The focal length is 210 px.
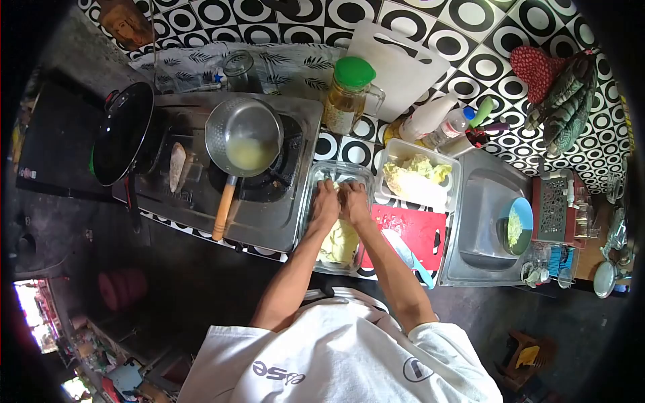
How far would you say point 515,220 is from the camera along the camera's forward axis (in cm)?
50.9

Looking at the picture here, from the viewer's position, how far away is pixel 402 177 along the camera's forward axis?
17.79 inches

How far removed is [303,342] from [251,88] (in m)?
0.630

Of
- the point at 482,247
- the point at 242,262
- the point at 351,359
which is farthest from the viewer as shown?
the point at 242,262

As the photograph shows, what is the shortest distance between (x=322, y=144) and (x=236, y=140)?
260mm

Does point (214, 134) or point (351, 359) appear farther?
point (214, 134)

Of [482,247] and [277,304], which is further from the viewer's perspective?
[482,247]

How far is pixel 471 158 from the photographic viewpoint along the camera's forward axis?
1.942 feet

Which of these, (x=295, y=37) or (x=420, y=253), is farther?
(x=420, y=253)

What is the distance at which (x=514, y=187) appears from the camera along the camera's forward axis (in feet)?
1.884

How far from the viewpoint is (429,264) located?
1.871ft

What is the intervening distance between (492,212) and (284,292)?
71.6 cm

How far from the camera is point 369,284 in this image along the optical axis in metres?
0.571

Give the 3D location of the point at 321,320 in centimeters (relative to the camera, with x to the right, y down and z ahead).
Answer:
(-0.3, 21.8, 33.7)

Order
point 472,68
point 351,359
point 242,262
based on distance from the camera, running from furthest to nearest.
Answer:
point 242,262 > point 472,68 > point 351,359

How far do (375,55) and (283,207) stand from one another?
390mm

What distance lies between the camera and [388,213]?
0.578m

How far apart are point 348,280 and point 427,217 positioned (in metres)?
0.304

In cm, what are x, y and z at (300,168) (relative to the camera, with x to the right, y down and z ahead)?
(-5.1, -7.6, 46.2)

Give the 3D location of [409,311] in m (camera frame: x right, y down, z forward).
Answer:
(0.157, 0.201, 0.319)

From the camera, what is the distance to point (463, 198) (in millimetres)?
581

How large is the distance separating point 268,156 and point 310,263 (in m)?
0.246

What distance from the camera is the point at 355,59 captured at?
0.348 meters
